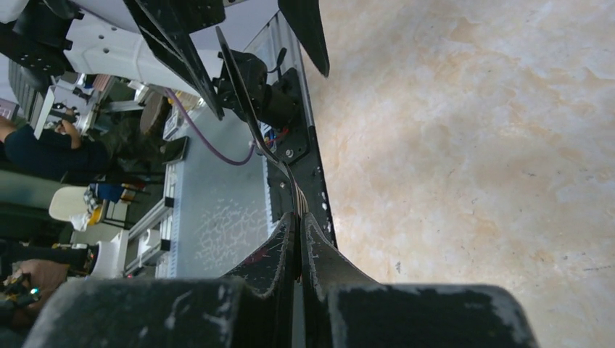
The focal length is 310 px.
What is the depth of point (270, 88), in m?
0.52
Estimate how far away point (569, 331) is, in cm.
23.3
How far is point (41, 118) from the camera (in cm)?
75.5
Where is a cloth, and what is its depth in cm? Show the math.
Pixel: (37, 155)
Edge pixels: (51, 178), (61, 135)
Apparent size = √((61 − 51)² + (178 − 135)²) = 44 px
Real size ≈ 35.6 cm
Distance = focal length × real size / apparent size = 310 × 35.6 / 44 = 250.8 cm
